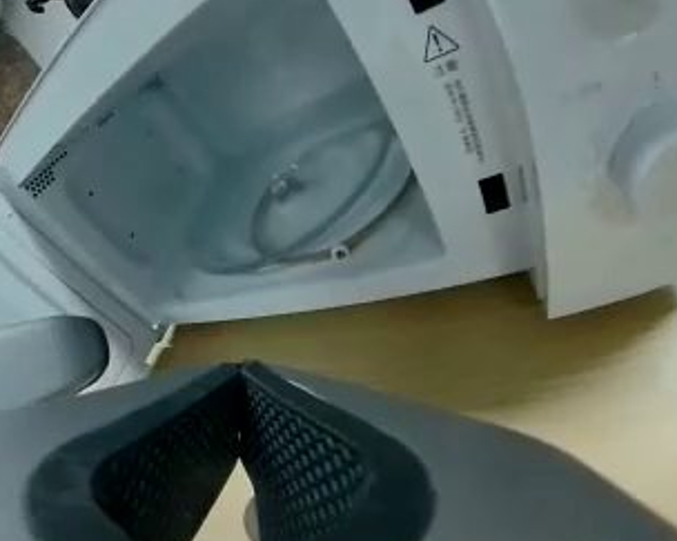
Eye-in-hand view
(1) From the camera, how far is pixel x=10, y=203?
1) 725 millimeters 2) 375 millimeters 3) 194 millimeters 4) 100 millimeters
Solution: 3
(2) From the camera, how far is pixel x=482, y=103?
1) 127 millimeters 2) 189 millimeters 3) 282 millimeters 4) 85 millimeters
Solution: 1
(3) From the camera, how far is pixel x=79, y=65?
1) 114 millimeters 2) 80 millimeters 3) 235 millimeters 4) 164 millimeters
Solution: 1
